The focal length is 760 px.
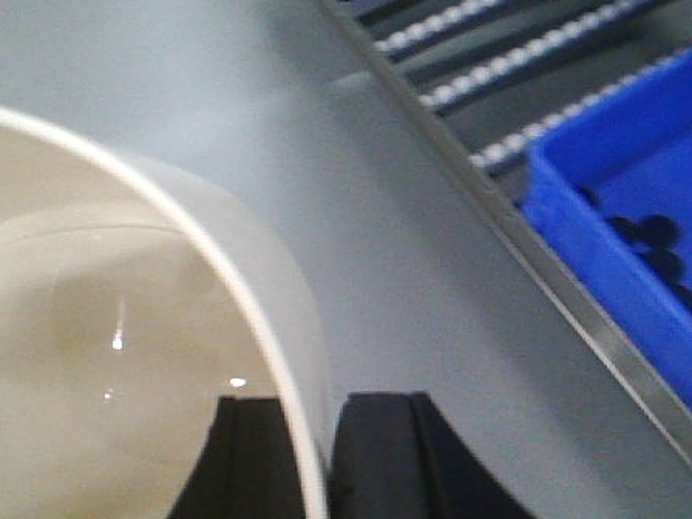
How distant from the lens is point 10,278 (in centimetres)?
18.7

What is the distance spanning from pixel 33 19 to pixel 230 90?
0.501 metres

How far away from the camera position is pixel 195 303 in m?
0.190

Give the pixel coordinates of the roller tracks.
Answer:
(524, 51)

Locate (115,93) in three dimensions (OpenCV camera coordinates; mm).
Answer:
(-460, -331, 1506)

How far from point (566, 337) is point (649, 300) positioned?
0.393 metres

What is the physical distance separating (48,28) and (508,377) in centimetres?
120.7

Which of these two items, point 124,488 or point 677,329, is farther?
point 677,329

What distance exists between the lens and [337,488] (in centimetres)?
9.8

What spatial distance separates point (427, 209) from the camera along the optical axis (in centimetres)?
134.0

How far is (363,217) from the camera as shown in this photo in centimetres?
132.5

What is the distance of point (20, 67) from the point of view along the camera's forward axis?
1.545 meters

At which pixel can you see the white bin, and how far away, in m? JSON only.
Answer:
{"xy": [62, 362], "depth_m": 0.202}

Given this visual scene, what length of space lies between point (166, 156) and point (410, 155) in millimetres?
452

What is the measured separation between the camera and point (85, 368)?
0.203 meters

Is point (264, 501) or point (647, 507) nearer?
point (264, 501)

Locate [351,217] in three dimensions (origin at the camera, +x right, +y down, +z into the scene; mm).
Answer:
(9, -74, 1324)

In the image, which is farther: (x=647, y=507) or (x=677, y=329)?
(x=647, y=507)

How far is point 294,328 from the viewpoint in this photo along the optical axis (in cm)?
11.5
